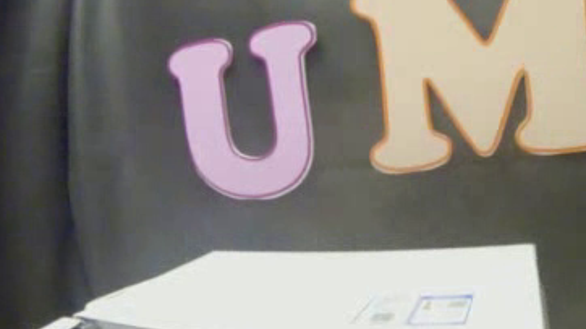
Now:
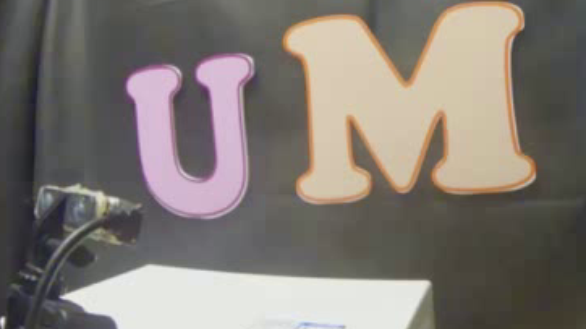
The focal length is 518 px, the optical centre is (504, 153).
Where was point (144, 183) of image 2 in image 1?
[194, 167]
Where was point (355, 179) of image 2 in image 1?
[434, 144]
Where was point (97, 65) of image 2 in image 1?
[134, 47]
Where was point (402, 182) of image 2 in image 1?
[484, 145]
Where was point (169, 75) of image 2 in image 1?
[218, 49]
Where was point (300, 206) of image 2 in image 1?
[372, 178]
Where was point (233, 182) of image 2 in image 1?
[297, 157]
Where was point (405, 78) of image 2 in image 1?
[484, 36]
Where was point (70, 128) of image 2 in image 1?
[106, 116]
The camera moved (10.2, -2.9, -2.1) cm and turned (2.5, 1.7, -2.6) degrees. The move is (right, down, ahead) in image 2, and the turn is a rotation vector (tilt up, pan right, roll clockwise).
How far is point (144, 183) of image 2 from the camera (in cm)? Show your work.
Match in image 1: (194, 167)
Lens distortion: too large to triangulate
Estimated depth ≈ 76.7 cm
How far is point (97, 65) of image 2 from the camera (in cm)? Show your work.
Match in image 1: (134, 47)
Lens distortion: too large to triangulate
Estimated depth ≈ 76.1 cm
